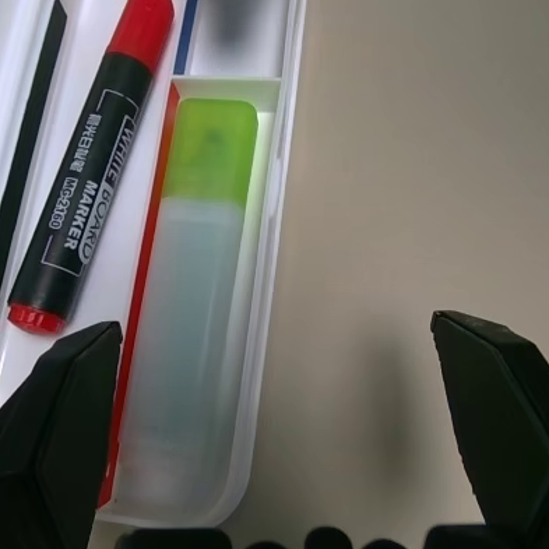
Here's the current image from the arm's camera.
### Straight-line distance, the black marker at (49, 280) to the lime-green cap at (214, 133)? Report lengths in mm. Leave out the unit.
67

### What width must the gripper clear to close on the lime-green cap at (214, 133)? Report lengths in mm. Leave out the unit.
25

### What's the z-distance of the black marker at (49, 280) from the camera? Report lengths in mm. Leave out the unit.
161

